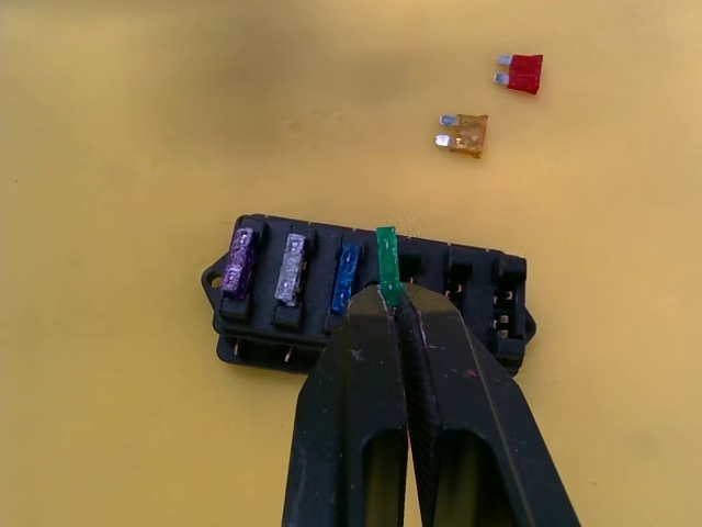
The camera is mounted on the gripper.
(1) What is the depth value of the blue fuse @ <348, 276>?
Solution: 0.120 meters
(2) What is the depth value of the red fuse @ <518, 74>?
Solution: 0.180 meters
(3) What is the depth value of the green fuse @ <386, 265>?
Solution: 0.101 meters
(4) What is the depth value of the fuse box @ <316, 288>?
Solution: 0.124 meters
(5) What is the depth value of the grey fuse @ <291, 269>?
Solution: 0.119 meters
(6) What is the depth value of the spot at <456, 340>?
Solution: 0.072 meters
